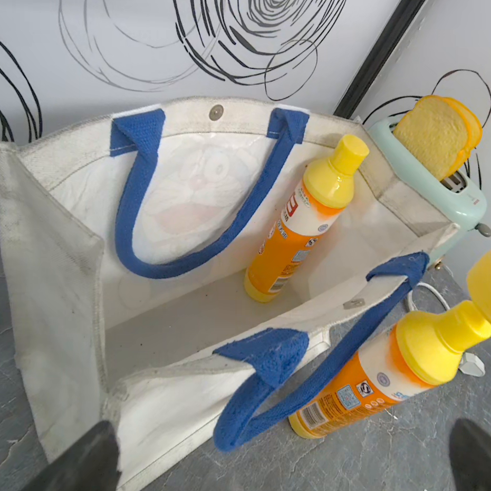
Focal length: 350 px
Is less or more of the yellow squat bottle at (323,194) found on the photo's left half than on its right half?
Answer:
Less.
With pixel x increasing to the right, is the bag at (80,233)'s x-coordinate minus the image centre's x positive or negative?
Answer:
Negative.
